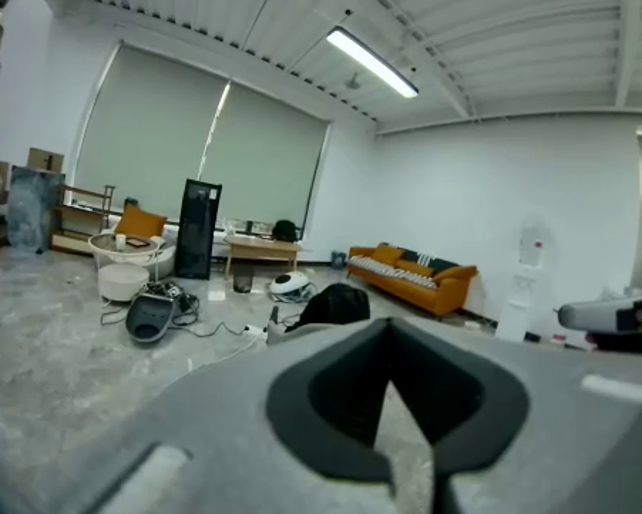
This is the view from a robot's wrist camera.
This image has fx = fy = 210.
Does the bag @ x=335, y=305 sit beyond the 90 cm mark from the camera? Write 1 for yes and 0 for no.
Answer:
0
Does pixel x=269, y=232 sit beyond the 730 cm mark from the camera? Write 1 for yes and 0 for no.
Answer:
0
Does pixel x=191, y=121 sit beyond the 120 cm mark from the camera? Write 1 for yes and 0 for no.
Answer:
1
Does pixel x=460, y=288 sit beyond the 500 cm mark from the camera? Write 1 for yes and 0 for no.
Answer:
0
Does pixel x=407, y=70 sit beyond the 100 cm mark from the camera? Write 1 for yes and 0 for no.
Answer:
1
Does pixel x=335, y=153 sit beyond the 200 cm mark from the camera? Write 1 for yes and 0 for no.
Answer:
1
